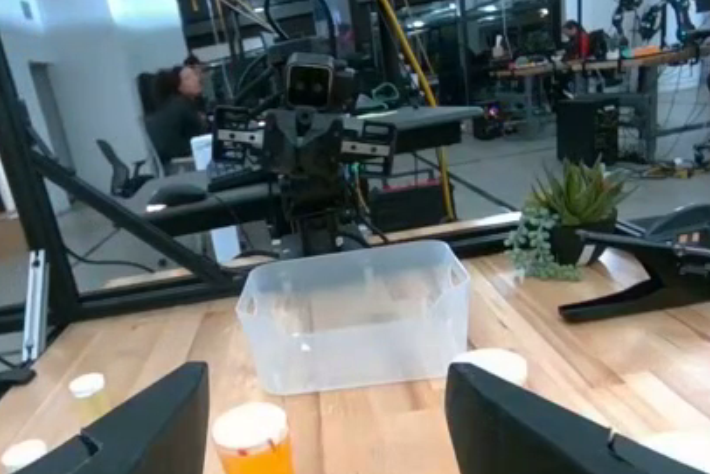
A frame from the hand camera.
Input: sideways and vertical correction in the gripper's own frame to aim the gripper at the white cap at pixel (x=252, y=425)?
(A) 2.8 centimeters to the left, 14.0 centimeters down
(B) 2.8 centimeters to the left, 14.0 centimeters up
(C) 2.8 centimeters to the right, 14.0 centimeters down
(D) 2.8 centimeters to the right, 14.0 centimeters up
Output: (A)
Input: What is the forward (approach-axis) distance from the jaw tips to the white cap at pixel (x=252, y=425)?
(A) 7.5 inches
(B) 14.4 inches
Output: (A)
